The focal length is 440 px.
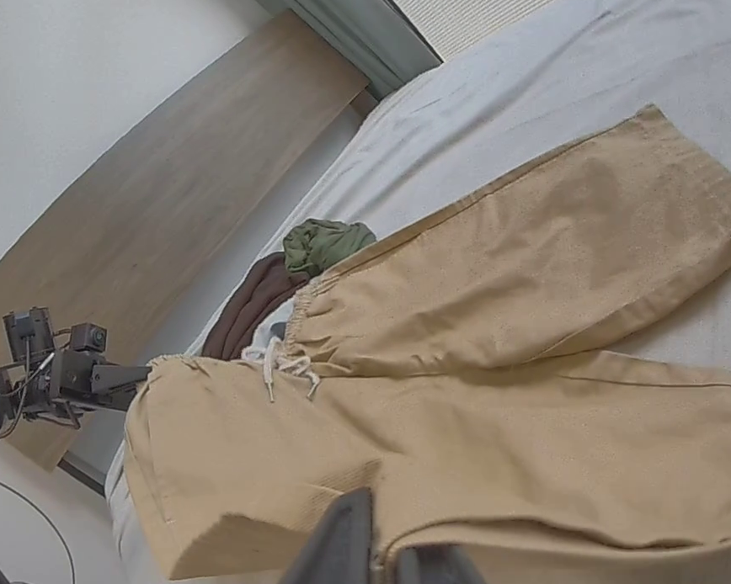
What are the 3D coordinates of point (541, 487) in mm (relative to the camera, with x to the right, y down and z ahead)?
(80, 90, 183)

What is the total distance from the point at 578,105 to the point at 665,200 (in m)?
0.257

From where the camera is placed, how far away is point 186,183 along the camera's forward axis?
109.6 cm

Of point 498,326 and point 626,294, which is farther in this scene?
point 498,326

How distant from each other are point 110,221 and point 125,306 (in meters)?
0.215

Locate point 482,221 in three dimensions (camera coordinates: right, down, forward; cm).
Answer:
(12.3, -7.3, 44.6)

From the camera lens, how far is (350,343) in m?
0.420

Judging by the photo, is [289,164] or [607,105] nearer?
[607,105]

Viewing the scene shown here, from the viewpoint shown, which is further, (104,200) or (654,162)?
(104,200)

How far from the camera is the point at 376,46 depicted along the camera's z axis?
1.295m

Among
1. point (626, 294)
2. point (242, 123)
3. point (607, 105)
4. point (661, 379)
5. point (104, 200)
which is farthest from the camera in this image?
point (242, 123)

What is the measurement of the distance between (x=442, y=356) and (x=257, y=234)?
994 millimetres

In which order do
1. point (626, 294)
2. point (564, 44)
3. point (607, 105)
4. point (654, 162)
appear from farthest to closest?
point (564, 44), point (607, 105), point (654, 162), point (626, 294)

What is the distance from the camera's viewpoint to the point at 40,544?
86.8 cm

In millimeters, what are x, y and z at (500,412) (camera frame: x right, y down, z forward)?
(78, 71, 243)

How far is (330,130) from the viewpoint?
4.662ft

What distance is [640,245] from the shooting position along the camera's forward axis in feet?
0.875

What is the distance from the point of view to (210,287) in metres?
1.137

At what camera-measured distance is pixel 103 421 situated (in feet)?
3.126

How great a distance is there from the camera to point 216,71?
1.171m

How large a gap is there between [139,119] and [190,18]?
409mm

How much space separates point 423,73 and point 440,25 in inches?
6.73

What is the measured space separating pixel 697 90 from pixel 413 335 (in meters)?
0.354
